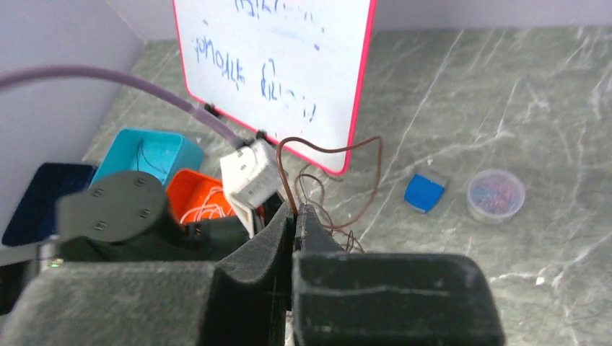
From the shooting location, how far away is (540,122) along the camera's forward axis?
0.43 m

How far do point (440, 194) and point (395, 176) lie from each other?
0.07 m

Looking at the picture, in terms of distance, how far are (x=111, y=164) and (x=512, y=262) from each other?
70.5 centimetres

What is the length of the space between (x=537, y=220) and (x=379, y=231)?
0.636 feet

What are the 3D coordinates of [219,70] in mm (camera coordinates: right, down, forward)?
(-163, -178, 549)

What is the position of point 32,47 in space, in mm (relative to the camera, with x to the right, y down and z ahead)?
(-580, -257, 645)

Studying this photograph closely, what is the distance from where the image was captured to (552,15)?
0.47 m

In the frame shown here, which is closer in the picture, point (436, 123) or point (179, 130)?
point (436, 123)

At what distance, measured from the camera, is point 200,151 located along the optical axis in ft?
1.97

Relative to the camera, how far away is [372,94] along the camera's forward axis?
1.763ft

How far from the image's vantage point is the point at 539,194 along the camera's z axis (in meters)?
0.40

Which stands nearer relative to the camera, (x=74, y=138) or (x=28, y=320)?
(x=28, y=320)

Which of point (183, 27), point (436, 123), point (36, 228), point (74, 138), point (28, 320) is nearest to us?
point (28, 320)

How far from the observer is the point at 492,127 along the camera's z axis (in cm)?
44.8

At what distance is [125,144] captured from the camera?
647mm

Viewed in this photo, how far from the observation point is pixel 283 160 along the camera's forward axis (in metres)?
0.54

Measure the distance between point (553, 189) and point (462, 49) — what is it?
0.863ft
